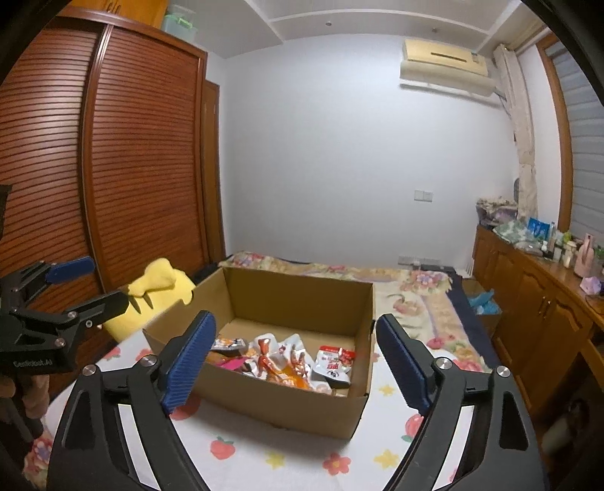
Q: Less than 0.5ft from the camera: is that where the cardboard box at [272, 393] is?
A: No
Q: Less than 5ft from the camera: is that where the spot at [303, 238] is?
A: No
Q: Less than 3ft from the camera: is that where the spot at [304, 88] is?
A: No
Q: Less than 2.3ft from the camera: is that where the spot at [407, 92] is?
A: No
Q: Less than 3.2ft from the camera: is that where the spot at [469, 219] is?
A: No
